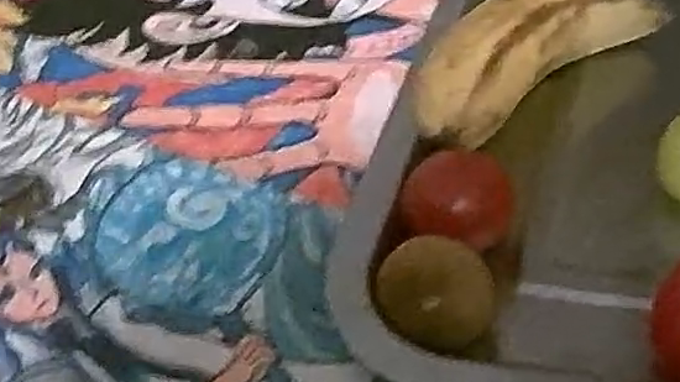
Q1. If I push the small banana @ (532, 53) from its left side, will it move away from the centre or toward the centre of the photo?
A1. Away from the centre.

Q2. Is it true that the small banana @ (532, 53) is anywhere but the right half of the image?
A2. No.

